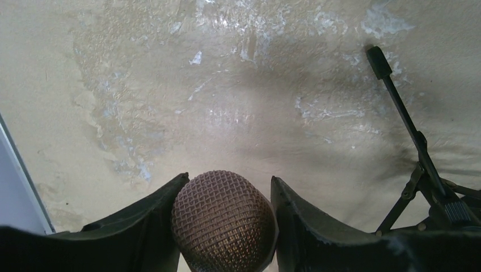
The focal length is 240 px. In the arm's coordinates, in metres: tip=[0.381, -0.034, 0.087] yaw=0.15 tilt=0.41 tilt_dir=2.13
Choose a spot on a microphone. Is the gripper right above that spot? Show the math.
Microphone: pixel (224, 222)
Where the gripper would land: (231, 178)
Offset right in the image ~ 0.008 m, ignoring height (the point only appears left of the landing spot because of the viewpoint)
Offset up in the image ~ 0.013 m, ignoring height (the point only appears below the landing spot because of the viewpoint)
Image right, in the arm's axes = (cos(yaw), sin(yaw)) = (cos(0.15), sin(0.15)) = (0.989, 0.149)
Image up, in the arm's axes = (-sin(yaw), cos(yaw)) = (-0.149, 0.989)
Move = offset right * image right + offset up * image up = 0.008 * (0.989, 0.149) + 0.013 * (-0.149, 0.989) = (0.006, 0.014) m
Target = tip + move = (0.381, -0.034) + (0.006, 0.014) = (0.387, -0.020) m
Distance to move = sqrt(0.006**2 + 0.014**2) = 0.015 m
Lined up (within 0.02 m)? 0.015 < 0.02, so yes
